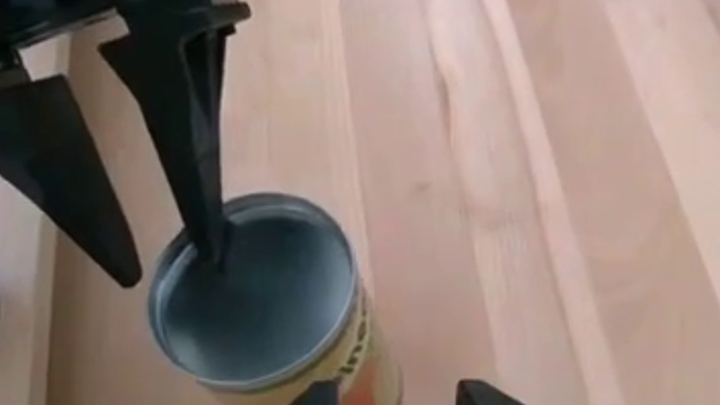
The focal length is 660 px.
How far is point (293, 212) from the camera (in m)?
0.21
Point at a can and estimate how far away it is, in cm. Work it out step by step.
Position in the image: (267, 328)
Edges: (225, 403), (351, 251)
Size in the image = √((351 − 225)² + (403 − 251)²) = 197 px
Real size ≈ 5.9 cm
Depth = focal length × real size / size in the image = 660 × 5.9 / 197 = 19.8 cm
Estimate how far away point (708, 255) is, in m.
0.28
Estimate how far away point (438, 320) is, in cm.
29.1
